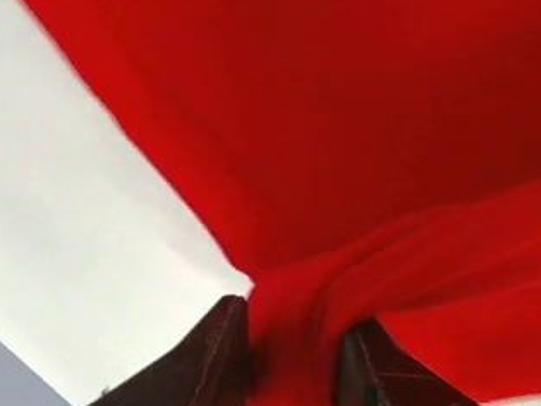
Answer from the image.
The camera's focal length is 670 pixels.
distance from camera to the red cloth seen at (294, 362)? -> It's 13.9cm away.
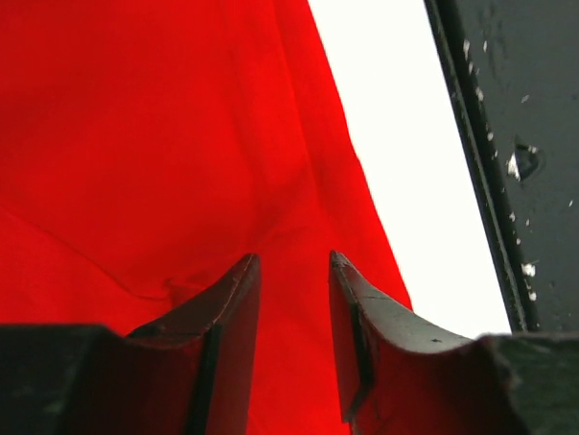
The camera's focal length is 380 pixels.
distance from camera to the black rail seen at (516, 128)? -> It's 19.2cm away.
